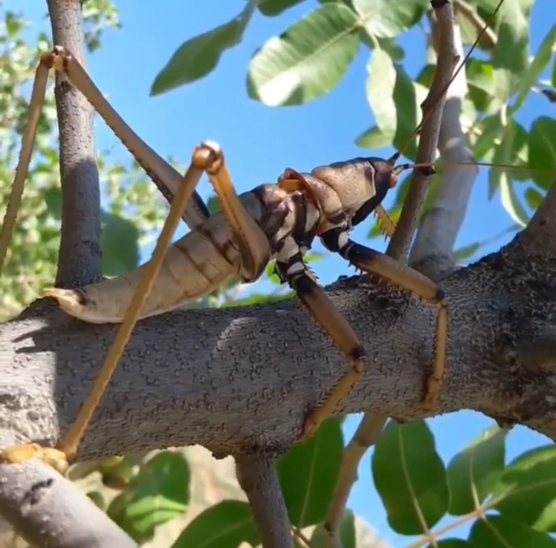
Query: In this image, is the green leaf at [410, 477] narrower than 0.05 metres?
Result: yes
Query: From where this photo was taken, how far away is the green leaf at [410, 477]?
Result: It's about 39 centimetres away.
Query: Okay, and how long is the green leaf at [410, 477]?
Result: 3 centimetres.
